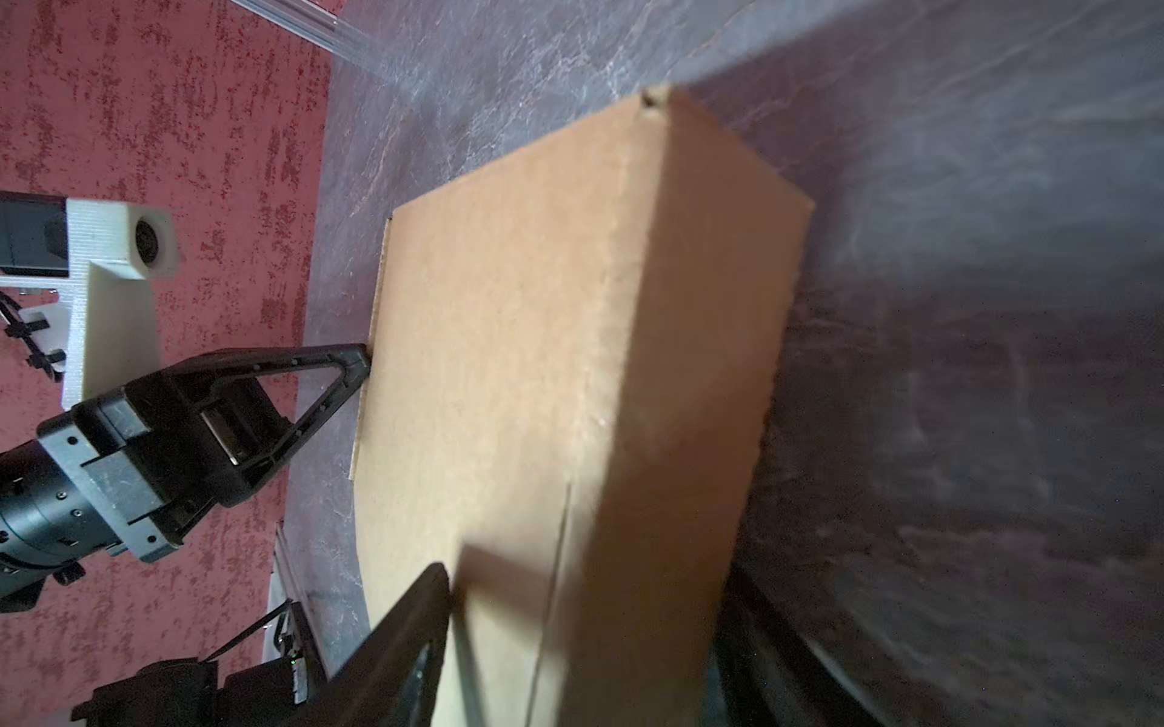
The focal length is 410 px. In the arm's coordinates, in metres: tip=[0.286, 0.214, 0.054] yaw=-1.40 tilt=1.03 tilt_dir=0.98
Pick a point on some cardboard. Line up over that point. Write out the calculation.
Cardboard: at (588, 278)
Where the gripper would land: (570, 586)
Offset right in the image ≈ 0.031 m
Offset up in the image ≈ 0.056 m
Image right, in the arm's axes = (cos(yaw), sin(yaw)) = (cos(-1.40), sin(-1.40)) = (0.170, -0.985)
Image up, in the arm's axes = (-sin(yaw), cos(yaw)) = (0.985, 0.170)
Move = offset right × image right + offset up × image up = 0.031 × (0.170, -0.985) + 0.056 × (0.985, 0.170) = (0.060, -0.021) m
Goal = tip + move = (0.286, 0.214) + (0.060, -0.021) = (0.346, 0.193) m
Length of the move = √(0.060² + (-0.021)²) = 0.064 m
Lined up before the move (within 0.02 m)? 0.064 ≥ 0.02, so no
